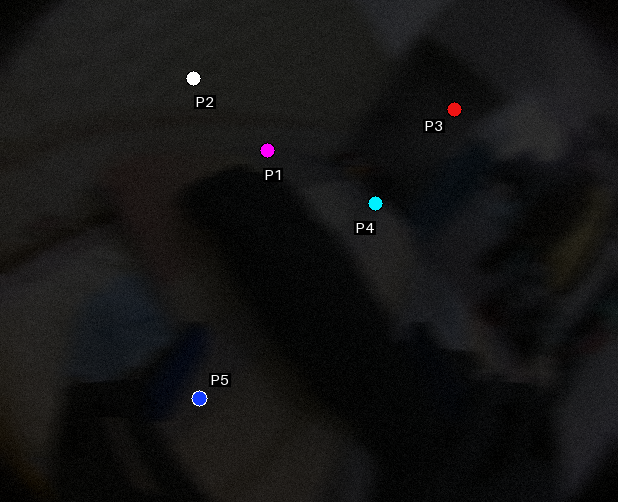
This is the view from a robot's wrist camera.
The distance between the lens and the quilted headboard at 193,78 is 8.6 inches.
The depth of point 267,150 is 17.9 inches.
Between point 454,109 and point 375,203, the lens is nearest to point 375,203.
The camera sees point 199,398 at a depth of 6.7 inches.
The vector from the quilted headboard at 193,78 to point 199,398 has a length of 14.5 inches.
